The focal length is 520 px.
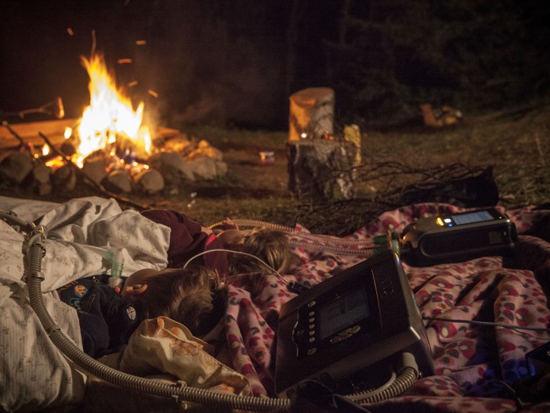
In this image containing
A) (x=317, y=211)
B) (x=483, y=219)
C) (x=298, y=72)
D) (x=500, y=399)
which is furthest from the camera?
(x=298, y=72)

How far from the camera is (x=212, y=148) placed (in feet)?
18.4

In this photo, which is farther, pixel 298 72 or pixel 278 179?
pixel 298 72

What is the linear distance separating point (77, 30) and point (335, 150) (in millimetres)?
4931

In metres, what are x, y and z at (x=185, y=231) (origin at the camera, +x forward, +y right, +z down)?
(2.59, -0.45, 0.13)

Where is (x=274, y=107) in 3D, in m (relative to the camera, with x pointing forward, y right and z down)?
(7.80, -0.01, -1.49)

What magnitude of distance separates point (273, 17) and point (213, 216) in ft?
14.9

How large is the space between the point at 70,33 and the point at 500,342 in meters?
7.13

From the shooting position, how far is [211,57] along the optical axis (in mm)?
7487

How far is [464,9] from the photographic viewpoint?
25.9 ft

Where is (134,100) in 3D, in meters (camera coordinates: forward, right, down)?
(7.49, -2.03, -1.53)

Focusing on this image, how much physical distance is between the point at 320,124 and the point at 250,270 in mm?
2556

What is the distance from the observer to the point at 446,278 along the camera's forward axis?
2255mm

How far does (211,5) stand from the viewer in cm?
728

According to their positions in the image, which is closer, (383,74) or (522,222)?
(522,222)

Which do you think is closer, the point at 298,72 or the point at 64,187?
the point at 64,187

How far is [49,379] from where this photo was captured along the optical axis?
5.37 ft

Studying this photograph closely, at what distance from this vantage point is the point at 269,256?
2.46 meters

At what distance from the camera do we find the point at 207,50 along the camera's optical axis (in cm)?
747

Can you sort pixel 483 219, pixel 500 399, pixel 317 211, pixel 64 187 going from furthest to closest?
pixel 64 187
pixel 317 211
pixel 483 219
pixel 500 399

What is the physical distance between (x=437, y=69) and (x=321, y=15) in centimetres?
194

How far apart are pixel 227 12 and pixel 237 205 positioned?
416 cm

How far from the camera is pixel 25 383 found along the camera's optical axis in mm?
1611
